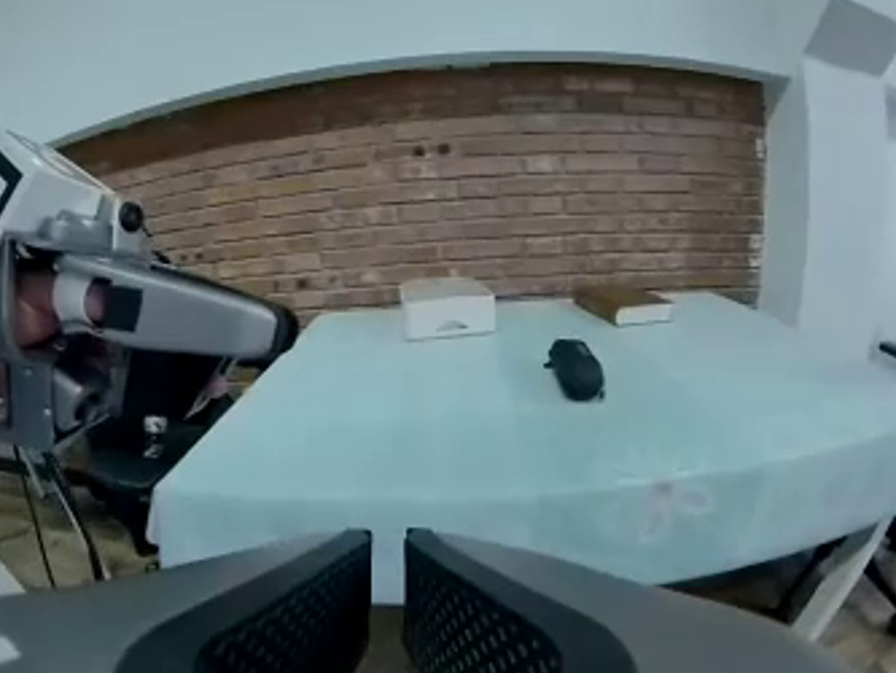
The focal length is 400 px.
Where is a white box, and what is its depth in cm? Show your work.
Position in the image: (442, 308)
Opposite edges: (404, 308), (493, 308)
Span in pixels = 493 - 404 = 89 px
Actual span ≈ 19.6 cm
Depth = focal length × actual span / span in pixels = 400 × 19.6 / 89 = 88.1 cm
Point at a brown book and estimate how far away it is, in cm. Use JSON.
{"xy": [622, 305], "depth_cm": 85.1}
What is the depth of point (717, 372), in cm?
58.1
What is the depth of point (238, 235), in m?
1.214
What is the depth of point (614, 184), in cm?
106.3
